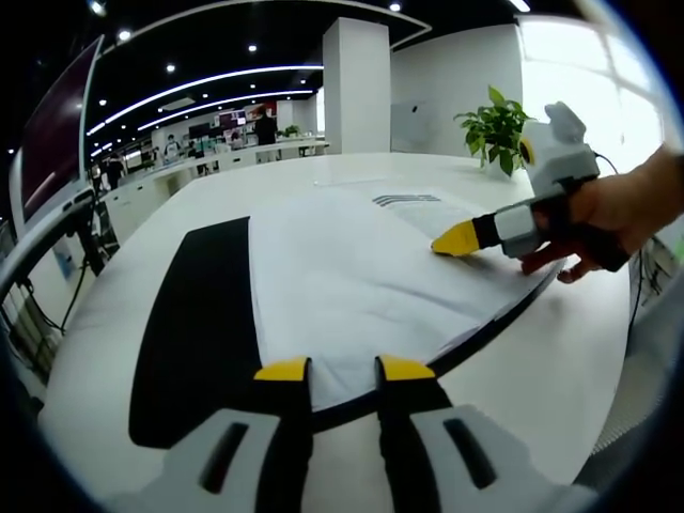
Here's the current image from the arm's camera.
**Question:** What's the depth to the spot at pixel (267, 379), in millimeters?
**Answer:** It's about 80 millimeters away.

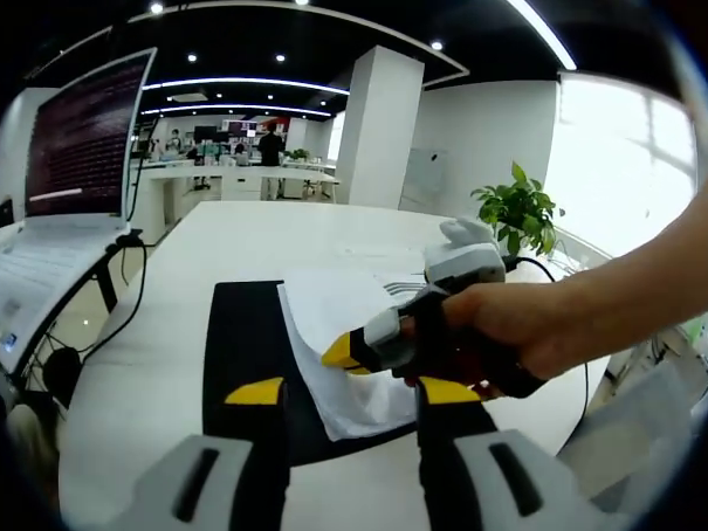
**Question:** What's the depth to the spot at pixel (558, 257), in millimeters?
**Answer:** It's about 1199 millimeters away.

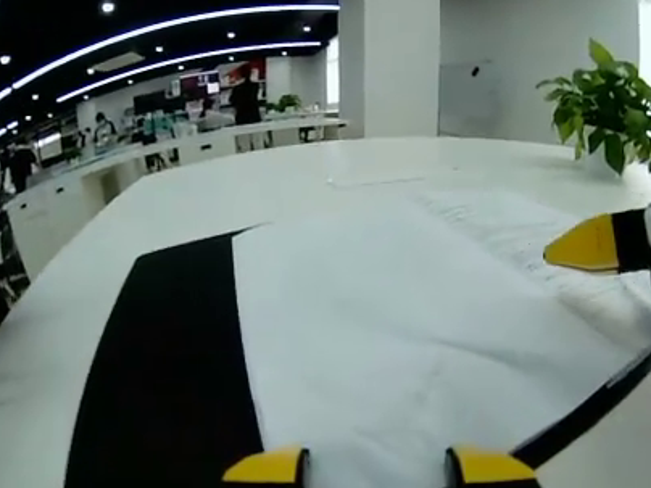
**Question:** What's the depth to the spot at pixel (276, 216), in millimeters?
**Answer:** It's about 385 millimeters away.

